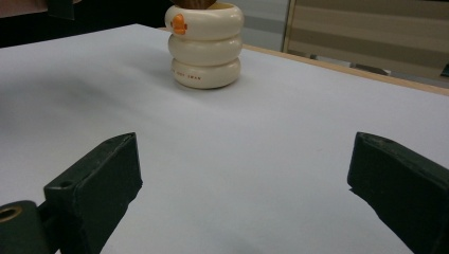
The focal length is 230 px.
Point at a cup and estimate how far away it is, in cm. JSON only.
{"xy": [205, 48], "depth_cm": 28.4}
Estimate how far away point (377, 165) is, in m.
0.080
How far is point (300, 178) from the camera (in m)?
0.190
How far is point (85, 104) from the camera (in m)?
0.282
